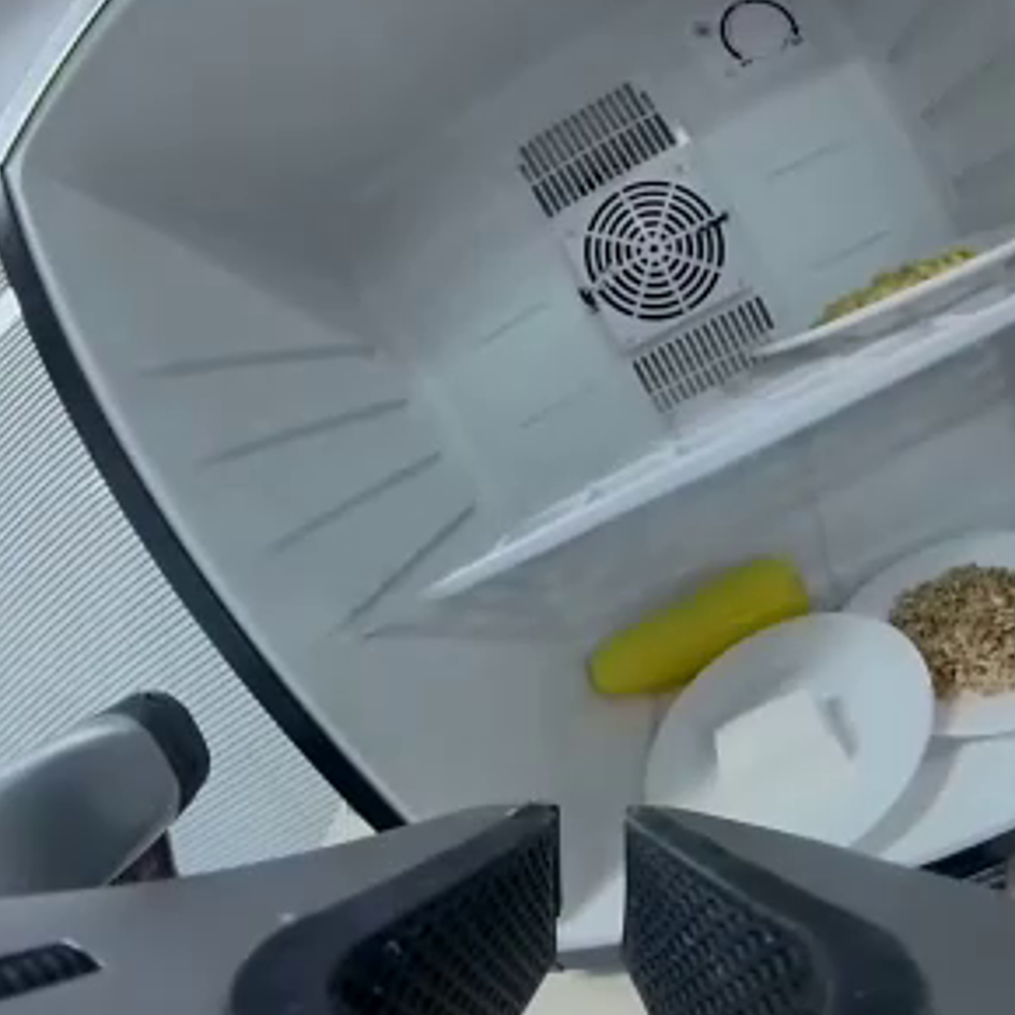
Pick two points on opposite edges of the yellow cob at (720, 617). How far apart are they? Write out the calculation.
Real size: about 16.2 cm
Opposite edges: (595, 692), (800, 570)
Size in pixels = sqrt((800 - 595)^2 + (692 - 570)^2) = 239 px
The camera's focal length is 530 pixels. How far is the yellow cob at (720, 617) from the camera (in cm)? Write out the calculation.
Depth = focal length * real size / size in pixels = 530 * 16.2 / 239 = 35.9 cm
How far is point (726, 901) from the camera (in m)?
0.070
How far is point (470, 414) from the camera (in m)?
0.340
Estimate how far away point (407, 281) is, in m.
0.311
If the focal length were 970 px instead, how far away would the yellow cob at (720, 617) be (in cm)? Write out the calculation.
Depth = focal length * real size / size in pixels = 970 * 16.2 / 239 = 65.7 cm
